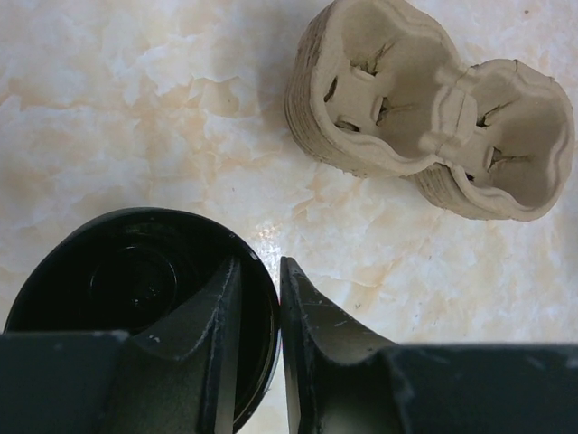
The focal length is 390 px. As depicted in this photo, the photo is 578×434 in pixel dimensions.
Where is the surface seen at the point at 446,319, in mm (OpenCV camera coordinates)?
(149, 97, 381)

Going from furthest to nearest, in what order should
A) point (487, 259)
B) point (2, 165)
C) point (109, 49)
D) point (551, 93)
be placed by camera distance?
point (487, 259) → point (551, 93) → point (109, 49) → point (2, 165)

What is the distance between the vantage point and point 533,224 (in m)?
0.430

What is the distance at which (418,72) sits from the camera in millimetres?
281

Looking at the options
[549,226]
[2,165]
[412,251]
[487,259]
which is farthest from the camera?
[549,226]

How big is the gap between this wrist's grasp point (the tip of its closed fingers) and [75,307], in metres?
0.080

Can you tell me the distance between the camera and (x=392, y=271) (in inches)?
13.80

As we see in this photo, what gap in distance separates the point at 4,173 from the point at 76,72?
7.6 cm

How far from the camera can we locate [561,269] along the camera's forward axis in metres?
0.453

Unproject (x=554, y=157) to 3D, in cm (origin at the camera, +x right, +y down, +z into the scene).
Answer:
(19.5, -4.4, 30.1)

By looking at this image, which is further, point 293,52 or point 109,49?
point 293,52

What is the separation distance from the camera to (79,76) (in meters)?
0.237

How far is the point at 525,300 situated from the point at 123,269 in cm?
41.7

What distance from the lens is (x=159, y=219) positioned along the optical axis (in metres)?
0.165

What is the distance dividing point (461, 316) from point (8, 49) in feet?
1.384

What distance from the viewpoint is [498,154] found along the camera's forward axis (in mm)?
332

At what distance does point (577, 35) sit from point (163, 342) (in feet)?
1.825

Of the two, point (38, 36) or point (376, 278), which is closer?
point (38, 36)

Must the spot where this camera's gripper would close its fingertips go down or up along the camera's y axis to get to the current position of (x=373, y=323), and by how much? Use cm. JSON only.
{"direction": "down", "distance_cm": 7.2}

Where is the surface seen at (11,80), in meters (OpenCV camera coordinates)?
(-0.167, -0.082, 0.220)

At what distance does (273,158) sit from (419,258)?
0.167 m

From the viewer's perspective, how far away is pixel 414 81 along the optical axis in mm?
282

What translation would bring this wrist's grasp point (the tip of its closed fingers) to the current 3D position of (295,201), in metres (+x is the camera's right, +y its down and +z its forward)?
(0.016, -0.032, 0.158)

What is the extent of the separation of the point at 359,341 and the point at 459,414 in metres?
0.046

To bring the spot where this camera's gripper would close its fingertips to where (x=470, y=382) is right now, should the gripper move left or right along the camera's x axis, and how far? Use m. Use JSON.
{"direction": "right", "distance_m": 0.026}

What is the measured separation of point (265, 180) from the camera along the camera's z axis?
295mm

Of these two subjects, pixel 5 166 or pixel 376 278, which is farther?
pixel 376 278
